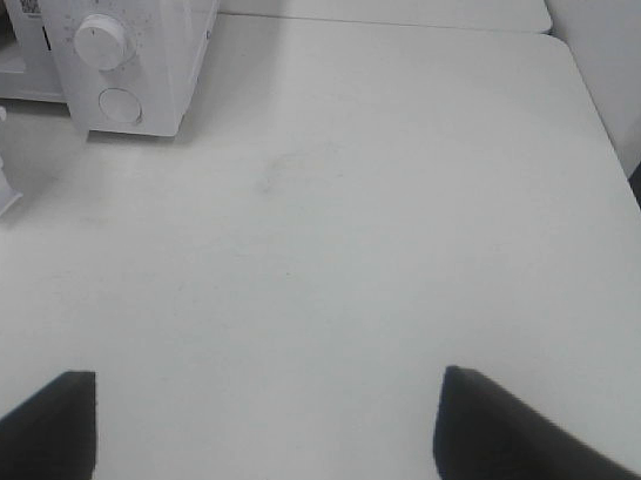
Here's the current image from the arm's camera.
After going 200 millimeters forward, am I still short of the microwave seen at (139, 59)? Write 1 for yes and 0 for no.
1
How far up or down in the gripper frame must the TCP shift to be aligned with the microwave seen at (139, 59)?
up: 55 millimeters
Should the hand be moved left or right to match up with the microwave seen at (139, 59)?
left
